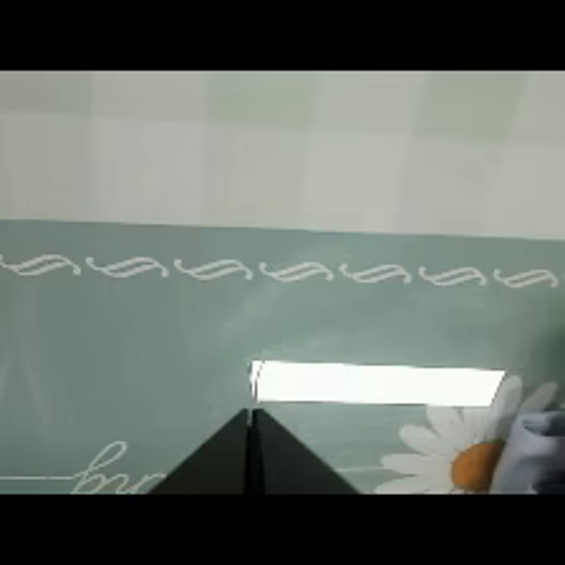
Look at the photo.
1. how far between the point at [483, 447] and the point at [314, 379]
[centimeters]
roughly 11.4 centimeters
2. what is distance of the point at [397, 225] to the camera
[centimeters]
25.9 centimeters.
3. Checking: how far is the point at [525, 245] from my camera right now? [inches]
It's about 10.7 inches away.
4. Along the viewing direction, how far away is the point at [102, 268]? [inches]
About 9.9 inches.
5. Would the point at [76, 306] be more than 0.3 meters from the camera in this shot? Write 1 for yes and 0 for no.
0
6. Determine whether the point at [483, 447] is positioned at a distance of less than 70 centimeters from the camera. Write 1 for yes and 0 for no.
1
